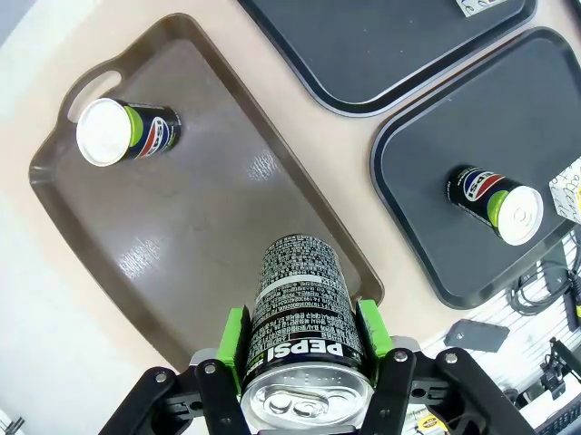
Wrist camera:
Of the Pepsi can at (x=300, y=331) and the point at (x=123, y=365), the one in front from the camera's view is the Pepsi can at (x=300, y=331).
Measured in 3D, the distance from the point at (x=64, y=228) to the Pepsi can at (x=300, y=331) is 37.0 centimeters.
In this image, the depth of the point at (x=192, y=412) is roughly 9.4 centimeters.
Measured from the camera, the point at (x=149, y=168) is 34.0 centimeters away.
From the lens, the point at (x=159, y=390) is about 9.2 centimeters away.
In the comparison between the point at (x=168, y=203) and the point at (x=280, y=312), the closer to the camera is the point at (x=280, y=312).
